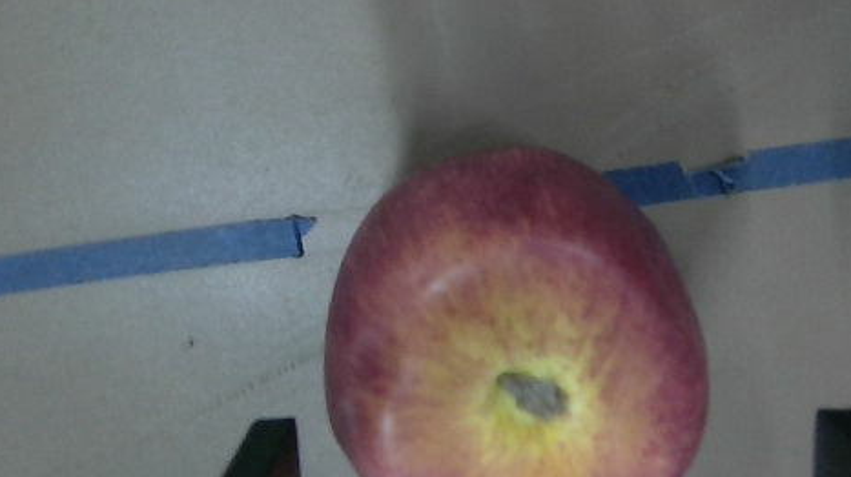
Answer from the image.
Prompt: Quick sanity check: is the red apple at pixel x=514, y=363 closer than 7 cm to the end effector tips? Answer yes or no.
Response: Yes

